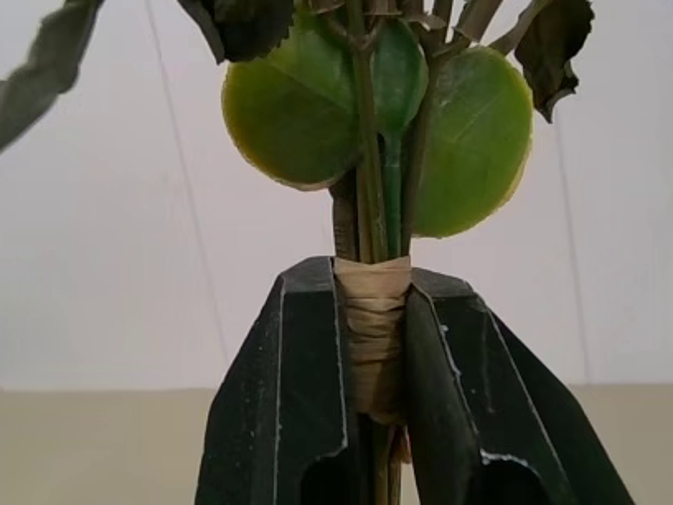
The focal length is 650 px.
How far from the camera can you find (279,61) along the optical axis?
0.09 metres

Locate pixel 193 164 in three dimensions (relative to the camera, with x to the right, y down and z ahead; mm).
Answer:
(-153, -95, 693)

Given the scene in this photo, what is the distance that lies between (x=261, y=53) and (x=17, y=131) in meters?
0.03

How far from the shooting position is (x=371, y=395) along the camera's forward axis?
87 millimetres

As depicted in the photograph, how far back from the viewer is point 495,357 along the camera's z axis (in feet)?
0.24

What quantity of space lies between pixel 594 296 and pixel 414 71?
56.7 centimetres

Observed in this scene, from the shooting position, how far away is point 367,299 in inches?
3.56

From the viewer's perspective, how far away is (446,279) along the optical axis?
0.09 metres

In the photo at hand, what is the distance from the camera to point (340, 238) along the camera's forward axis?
0.10 meters

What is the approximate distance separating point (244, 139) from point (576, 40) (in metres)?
0.06

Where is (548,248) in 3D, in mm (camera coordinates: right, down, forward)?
(194, -5, 609)

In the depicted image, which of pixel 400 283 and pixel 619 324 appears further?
pixel 619 324

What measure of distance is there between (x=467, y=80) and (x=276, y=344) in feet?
0.16

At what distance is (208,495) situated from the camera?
0.06m

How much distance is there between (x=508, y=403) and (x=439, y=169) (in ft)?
0.13

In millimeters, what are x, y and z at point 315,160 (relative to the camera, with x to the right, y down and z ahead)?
(-3, -13, 93)

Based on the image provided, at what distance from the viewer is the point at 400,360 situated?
0.09m

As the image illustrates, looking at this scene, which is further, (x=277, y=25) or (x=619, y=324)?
(x=619, y=324)

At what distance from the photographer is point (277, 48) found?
0.09 m

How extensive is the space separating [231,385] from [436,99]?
5.0 cm
